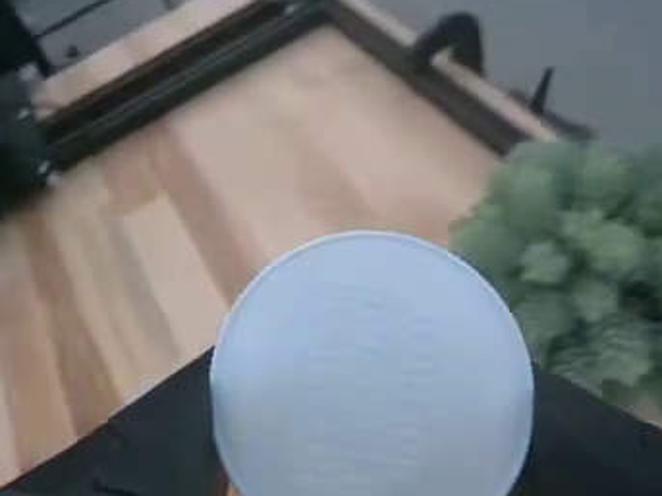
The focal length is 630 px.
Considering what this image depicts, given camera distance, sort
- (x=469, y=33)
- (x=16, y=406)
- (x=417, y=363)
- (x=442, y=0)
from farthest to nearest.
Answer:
(x=442, y=0)
(x=469, y=33)
(x=16, y=406)
(x=417, y=363)

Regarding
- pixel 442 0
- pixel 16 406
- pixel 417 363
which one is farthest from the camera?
pixel 442 0

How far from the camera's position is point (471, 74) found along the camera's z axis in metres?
0.519

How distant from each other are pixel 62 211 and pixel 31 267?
6.1 centimetres

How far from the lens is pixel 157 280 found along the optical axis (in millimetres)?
473

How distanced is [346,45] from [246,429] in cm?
55.9

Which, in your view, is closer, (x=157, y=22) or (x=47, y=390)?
(x=47, y=390)

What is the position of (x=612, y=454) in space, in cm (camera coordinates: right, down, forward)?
(3.0, 2.2, 6.8)

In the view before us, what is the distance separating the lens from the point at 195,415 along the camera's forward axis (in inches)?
3.00

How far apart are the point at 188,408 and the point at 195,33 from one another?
0.621 metres

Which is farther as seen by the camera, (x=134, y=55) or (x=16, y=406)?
(x=134, y=55)

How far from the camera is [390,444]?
8.2 centimetres

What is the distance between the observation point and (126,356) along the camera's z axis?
43.7 cm

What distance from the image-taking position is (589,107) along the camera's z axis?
1.615 meters

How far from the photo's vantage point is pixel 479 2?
1.970m

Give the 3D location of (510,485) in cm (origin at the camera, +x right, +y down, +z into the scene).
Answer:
(2.3, 3.1, 8.2)

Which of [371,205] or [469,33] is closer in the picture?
[371,205]

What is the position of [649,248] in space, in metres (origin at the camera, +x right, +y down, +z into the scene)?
(0.125, 0.000, 0.253)

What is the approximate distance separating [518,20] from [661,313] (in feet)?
5.929

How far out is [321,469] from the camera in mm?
82

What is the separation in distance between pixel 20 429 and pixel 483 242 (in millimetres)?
341

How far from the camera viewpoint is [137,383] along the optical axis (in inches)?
16.57

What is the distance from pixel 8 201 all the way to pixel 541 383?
581mm
